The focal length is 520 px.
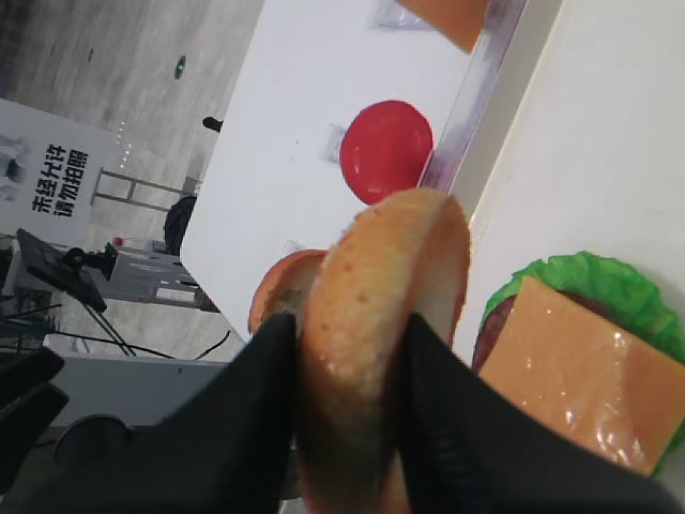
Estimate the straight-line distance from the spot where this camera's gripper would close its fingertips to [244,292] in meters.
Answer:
0.50

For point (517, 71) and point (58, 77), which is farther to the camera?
point (58, 77)

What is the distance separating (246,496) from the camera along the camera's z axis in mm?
63

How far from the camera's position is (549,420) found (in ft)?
0.81

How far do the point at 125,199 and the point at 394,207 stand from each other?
3.22 meters

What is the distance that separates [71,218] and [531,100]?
276.3 cm

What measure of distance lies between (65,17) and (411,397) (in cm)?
764.2

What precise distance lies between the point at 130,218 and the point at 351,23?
141.54 inches

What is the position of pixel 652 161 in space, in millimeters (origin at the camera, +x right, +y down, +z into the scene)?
(168, -44, 289)

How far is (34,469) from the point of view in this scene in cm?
46.1

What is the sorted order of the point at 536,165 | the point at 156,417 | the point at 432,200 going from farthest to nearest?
1. the point at 156,417
2. the point at 536,165
3. the point at 432,200

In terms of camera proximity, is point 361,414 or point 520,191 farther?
point 520,191

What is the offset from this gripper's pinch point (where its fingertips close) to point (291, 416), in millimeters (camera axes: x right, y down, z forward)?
(-11, 11, -14)

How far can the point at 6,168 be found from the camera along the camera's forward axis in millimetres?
2441

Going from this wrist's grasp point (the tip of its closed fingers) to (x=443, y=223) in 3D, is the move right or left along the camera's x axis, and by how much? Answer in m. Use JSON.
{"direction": "right", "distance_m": 0.024}

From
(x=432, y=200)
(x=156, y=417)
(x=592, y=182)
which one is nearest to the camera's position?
(x=432, y=200)

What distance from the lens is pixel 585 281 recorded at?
0.923 feet

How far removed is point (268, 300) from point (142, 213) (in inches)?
138.36

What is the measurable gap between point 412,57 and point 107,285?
1.01m

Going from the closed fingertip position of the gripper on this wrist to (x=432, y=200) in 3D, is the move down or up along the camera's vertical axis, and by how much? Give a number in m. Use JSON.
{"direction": "up", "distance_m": 0.035}

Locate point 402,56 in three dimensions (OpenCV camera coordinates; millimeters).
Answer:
(52, -167, 476)

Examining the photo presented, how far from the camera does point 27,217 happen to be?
255.8 cm

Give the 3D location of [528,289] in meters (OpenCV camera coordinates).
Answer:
(0.095, 0.025, 0.271)

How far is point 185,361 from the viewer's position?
1.05 m

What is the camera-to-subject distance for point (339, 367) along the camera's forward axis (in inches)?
3.75

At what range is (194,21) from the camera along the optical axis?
3514 millimetres
